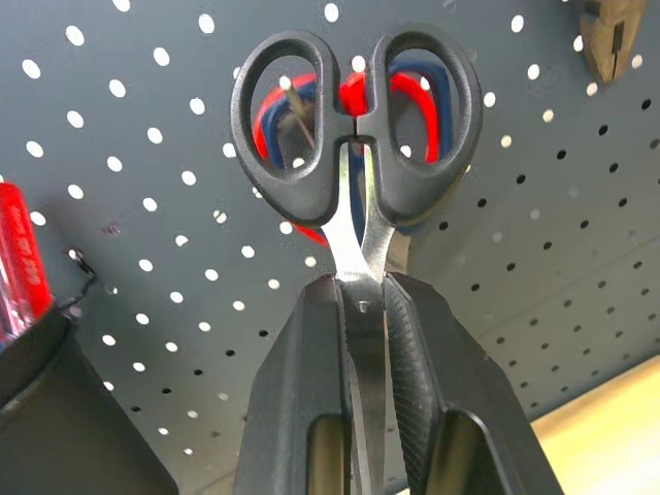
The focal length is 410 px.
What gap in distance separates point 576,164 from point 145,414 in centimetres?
28.5

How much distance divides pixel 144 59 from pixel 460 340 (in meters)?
0.17

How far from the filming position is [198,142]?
0.18 metres

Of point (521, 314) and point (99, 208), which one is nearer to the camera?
point (99, 208)

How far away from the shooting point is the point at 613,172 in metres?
0.21

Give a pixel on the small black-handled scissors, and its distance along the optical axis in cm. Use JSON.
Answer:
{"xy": [356, 124], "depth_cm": 9.8}

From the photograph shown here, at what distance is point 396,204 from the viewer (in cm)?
9.6

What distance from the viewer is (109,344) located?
8.77 inches

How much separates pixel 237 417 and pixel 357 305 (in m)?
0.20

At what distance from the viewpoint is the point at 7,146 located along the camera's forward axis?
0.572ft

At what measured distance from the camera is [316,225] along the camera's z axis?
98mm

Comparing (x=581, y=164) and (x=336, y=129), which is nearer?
(x=336, y=129)

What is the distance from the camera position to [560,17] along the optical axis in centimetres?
17.3

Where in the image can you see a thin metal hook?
[294, 103]

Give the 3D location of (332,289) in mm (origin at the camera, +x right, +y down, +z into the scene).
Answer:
(1, 9, 88)

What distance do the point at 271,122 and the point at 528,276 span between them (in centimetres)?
17.0

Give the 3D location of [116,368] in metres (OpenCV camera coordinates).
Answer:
(-0.123, 0.069, 0.231)

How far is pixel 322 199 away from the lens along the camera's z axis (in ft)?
0.32

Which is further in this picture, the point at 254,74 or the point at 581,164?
the point at 581,164
